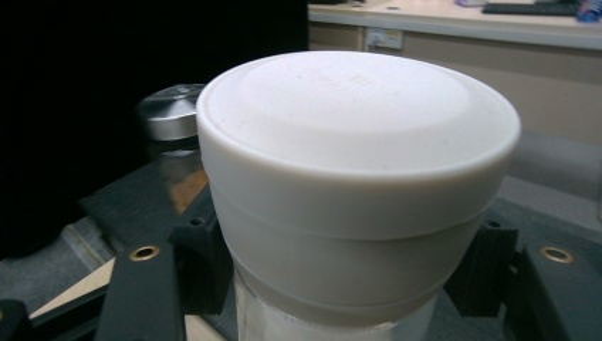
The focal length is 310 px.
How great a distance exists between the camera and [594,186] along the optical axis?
57.15 inches

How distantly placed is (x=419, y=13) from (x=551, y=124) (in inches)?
30.11

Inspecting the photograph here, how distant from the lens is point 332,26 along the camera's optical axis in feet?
5.788

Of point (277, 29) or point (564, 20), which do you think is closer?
point (277, 29)

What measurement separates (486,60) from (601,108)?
44.5 cm

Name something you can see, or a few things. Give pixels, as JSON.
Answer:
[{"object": "broad white lid", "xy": [358, 107]}]

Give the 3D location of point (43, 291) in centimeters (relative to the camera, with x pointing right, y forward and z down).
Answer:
(-34.3, 40.9, 16.1)

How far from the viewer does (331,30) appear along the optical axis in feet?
5.844

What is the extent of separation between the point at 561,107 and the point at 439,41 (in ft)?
1.873

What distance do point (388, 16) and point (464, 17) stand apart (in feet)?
1.164

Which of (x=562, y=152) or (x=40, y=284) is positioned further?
(x=562, y=152)

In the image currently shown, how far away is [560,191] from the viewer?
4.707ft

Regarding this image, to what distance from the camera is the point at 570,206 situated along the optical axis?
1.354 meters

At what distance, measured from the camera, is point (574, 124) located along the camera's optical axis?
4.026 ft

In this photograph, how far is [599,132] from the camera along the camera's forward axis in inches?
46.75

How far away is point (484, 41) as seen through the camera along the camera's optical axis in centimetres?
132.0

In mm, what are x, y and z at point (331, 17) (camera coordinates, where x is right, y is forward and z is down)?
(179, 1727, -865)

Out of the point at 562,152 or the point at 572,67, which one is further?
the point at 562,152
